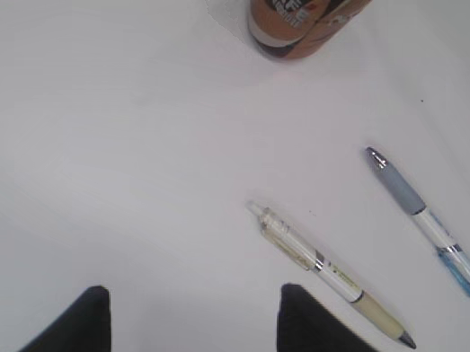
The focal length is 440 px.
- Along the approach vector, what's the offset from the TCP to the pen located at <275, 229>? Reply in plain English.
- Along the tool axis, the pen located at <275, 229> sits beyond the tool tip by 158 millimetres.
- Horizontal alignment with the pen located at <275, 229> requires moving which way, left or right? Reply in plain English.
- Aligning the TCP with the pen located at <275, 229> requires a shift to the right.
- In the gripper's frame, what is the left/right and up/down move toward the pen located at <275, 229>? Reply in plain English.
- To line the gripper up with the pen located at <275, 229> in its own frame, it should move 53 millimetres right and 47 millimetres down.
